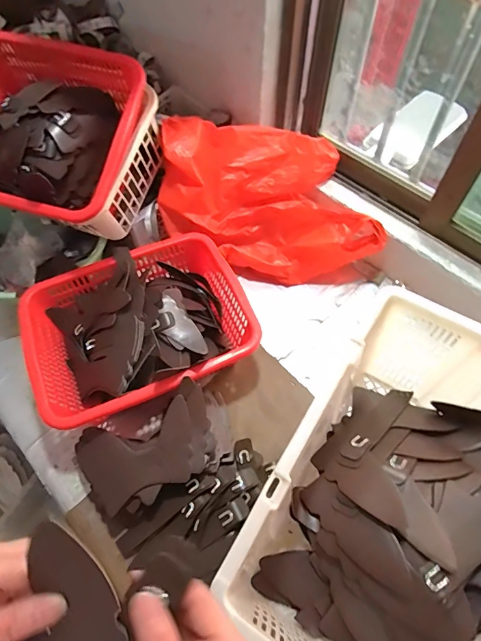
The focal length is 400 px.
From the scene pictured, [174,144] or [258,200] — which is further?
[258,200]

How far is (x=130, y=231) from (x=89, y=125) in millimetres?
205

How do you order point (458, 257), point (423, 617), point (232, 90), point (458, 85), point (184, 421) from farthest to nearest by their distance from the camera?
point (232, 90)
point (458, 257)
point (458, 85)
point (184, 421)
point (423, 617)

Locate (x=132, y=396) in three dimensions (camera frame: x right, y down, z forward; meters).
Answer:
(-0.175, 0.122, 0.644)

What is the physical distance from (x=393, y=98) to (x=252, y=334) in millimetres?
550

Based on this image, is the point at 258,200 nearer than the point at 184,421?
No

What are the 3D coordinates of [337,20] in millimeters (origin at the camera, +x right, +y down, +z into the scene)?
(184, -566, 753)

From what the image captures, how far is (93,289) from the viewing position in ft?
2.642

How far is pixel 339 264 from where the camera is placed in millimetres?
860

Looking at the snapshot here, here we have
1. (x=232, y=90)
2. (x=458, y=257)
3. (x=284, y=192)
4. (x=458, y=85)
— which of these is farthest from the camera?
(x=232, y=90)

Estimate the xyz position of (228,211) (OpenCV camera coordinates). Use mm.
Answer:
(-27, -248, 907)

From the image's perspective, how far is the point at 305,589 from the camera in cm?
45.7

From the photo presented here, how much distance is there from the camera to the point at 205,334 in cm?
75.3

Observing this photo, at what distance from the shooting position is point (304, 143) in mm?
861

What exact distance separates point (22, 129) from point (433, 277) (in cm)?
81.7

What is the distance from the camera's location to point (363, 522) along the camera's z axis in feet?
1.450

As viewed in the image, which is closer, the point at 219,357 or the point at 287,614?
the point at 287,614

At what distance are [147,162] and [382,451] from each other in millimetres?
677

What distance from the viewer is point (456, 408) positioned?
21.71 inches

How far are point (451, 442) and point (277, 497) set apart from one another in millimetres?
300

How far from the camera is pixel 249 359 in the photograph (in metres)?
0.799

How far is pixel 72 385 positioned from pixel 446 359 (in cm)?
63.0

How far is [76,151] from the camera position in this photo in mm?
728
